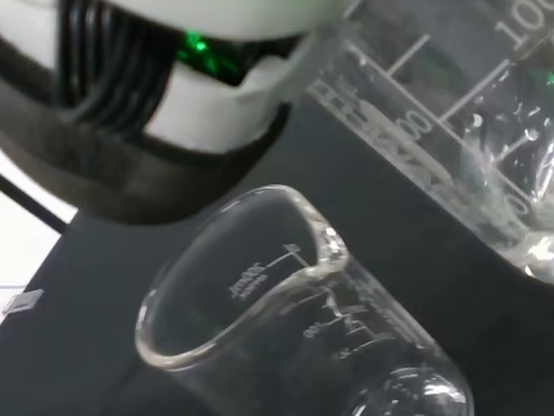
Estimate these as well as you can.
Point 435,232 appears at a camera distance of 361 mm.
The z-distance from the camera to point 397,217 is 387 mm.
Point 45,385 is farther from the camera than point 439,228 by 147 mm.
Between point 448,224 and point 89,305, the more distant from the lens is point 89,305.
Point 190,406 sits 390 mm from the camera.
